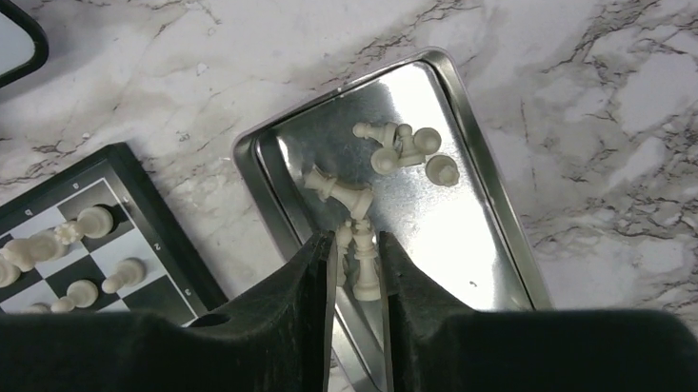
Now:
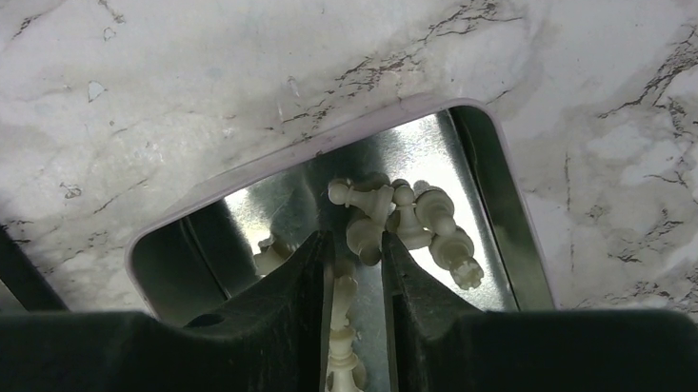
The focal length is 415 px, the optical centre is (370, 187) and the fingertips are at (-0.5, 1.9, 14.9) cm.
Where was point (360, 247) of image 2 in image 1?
[375, 162]
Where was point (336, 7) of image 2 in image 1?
[354, 6]
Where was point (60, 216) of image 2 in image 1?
[175, 153]
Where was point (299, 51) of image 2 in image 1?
[331, 36]
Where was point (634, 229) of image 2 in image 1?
[580, 156]
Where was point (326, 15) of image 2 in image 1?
[348, 12]
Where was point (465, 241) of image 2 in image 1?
[448, 158]
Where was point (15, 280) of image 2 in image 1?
[145, 199]
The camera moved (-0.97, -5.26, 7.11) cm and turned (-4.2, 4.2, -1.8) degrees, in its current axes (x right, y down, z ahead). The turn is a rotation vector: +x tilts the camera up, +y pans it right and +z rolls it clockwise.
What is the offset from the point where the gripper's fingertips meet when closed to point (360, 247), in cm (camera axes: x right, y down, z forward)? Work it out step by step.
In image 1: (375, 162)
Lens distortion: small
Corrected for the turn = (375, 162) rotated by (4.2, -4.2, 1.8) degrees = (346, 131)
Parallax in y = 131 - 247 = -116 px
Pixels from centre = 131 - 187 = -56 px
Depth = (focal length · move down - pixels from centre · move ahead) / parallax = (415 · (-5.26) - (-56) · 7.11) / (-116) = (-2182.9 - (-398.16)) / (-116) = -1784.74 / (-116) = 15.4 cm
Right of the camera = (x - centre x) · depth / focal length = (360 - 370) · 15.4 / 415 = -0.4 cm
Down from the camera = (y - centre y) · depth / focal length = (247 - 187) · 15.4 / 415 = 2.2 cm
From the fingertips = (right, down, depth) - fingertips = (-0.4, 2.2, 15.4) - (-0.5, 1.9, 14.9) = (0.1, 0.3, 0.5) cm
Would the fingertips close on that exact spot? yes
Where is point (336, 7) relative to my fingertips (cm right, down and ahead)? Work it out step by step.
In image 1: (354, 6)
Lens distortion: small
Corrected for the turn = (354, 6) rotated by (4.2, -4.2, 1.8) degrees = (329, -33)
Parallax in y = -33 - 7 = -40 px
Pixels from centre = -33 - 187 = -220 px
Depth = (focal length · move down - pixels from centre · move ahead) / parallax = (415 · (-5.26) - (-220) · 7.11) / (-40) = (-2182.9 - (-1564.2)) / (-40) = -618.7 / (-40) = 15.5 cm
Right of the camera = (x - centre x) · depth / focal length = (336 - 370) · 15.5 / 415 = -1.3 cm
Down from the camera = (y - centre y) · depth / focal length = (7 - 187) · 15.5 / 415 = -6.7 cm
From the fingertips = (right, down, depth) - fingertips = (-1.3, -6.7, 15.5) - (-0.5, 1.9, 14.9) = (-0.8, -8.6, 0.6) cm
Would the fingertips close on that exact spot? no
